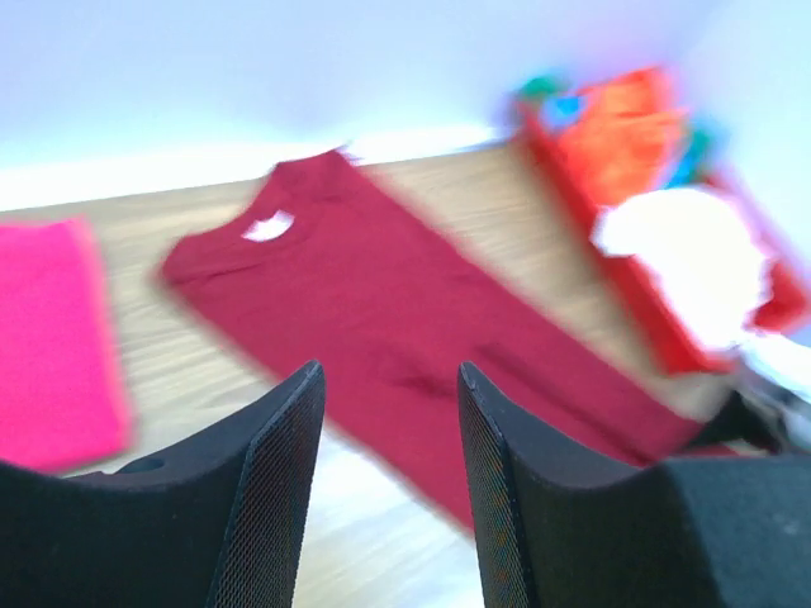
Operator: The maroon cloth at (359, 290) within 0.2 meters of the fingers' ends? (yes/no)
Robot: No.
